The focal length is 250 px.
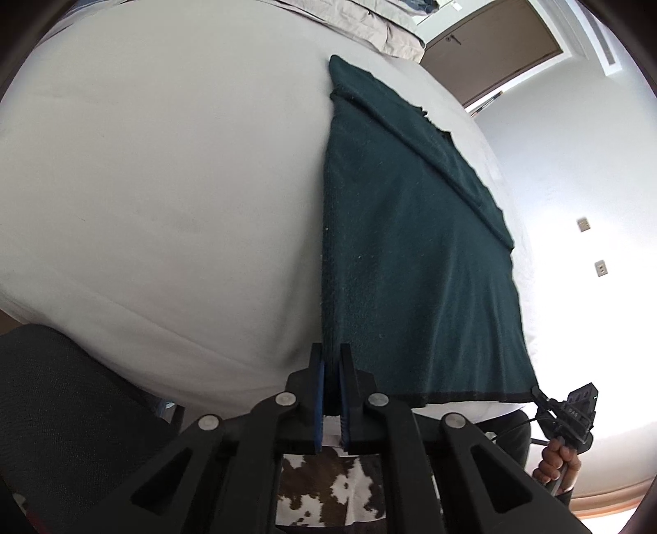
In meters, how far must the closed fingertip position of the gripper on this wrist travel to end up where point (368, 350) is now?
0.039

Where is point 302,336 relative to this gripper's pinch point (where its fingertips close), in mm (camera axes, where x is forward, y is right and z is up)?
(17, -16, 3)

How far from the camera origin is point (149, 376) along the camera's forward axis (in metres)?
0.098

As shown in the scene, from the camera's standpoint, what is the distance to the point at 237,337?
4.95 inches

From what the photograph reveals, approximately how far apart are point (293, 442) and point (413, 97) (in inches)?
26.95

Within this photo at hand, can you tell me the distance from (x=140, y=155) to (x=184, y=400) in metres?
0.154

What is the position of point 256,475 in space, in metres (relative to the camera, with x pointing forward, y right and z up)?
(0.045, -0.017, -0.046)

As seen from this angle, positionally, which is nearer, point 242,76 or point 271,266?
point 271,266

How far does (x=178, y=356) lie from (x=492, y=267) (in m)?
0.426

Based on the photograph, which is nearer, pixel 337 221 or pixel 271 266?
pixel 271 266

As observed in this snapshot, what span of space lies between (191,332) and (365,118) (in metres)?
0.293

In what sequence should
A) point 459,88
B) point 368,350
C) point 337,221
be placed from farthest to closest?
point 459,88 > point 337,221 > point 368,350

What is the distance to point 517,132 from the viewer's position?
146.5 cm

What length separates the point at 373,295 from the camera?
176mm

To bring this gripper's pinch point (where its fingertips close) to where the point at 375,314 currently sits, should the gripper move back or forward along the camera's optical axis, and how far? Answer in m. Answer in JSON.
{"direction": "forward", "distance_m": 0.041}

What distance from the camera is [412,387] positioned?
0.163 m

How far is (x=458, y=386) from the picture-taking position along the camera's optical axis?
208 millimetres

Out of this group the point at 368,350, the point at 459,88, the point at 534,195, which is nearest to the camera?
the point at 368,350

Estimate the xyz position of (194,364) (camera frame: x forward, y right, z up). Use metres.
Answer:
(0.110, -0.069, -0.042)

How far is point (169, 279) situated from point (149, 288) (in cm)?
1.2

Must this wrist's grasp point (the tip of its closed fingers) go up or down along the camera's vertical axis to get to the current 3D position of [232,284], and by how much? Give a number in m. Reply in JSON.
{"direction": "up", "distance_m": 0.034}

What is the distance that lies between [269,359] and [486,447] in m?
0.114

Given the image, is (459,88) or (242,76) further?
(459,88)

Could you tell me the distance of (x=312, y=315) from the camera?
0.155 metres

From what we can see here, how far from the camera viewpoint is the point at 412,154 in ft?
0.968

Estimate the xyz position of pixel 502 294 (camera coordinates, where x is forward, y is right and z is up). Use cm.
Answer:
(34.5, 28.7, -1.9)

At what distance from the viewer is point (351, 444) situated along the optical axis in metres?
0.063
